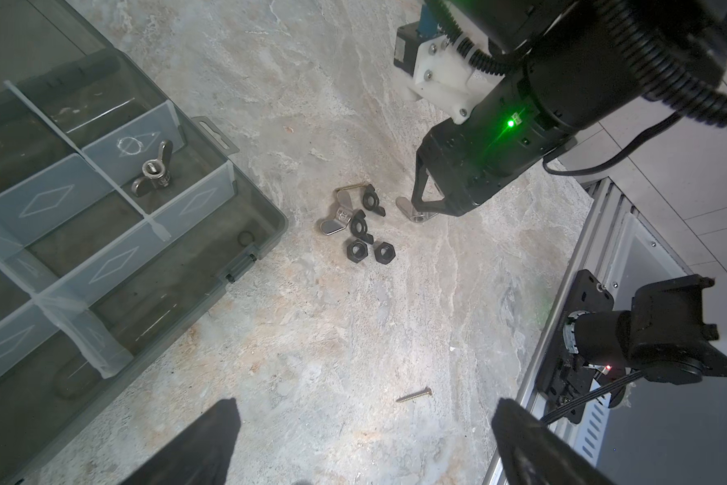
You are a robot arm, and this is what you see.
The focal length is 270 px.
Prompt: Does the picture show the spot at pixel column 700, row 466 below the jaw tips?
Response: Yes

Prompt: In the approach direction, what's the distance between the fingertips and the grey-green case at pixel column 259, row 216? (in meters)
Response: 0.200 meters

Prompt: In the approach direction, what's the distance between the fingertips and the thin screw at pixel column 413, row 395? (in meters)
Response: 0.134 meters

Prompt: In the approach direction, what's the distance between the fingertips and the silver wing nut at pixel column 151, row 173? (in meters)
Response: 0.189 meters

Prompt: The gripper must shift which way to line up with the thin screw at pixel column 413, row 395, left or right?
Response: Right

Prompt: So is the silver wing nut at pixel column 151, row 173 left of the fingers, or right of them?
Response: Left

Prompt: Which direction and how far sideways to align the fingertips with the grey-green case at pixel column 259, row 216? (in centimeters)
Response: 10.3 centimeters left

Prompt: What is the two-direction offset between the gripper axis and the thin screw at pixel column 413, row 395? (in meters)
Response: 0.053 meters right, then 0.164 meters down

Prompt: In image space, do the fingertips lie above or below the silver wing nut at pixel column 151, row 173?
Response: Below

